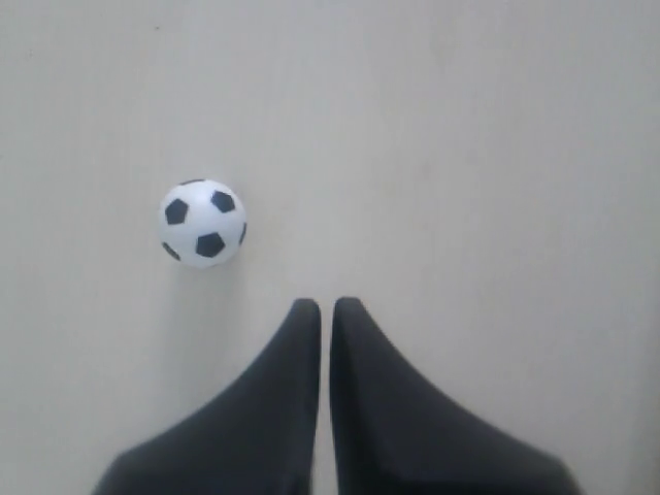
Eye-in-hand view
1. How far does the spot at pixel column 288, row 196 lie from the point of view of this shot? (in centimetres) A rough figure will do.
~22cm.
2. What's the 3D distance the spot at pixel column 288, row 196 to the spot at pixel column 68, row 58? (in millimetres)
~110mm.
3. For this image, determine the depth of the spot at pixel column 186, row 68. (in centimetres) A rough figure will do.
~21cm.
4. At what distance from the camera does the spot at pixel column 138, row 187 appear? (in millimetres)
~220mm.
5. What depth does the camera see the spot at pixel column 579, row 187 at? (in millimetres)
~205mm.
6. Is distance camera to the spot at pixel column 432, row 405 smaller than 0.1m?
Yes.
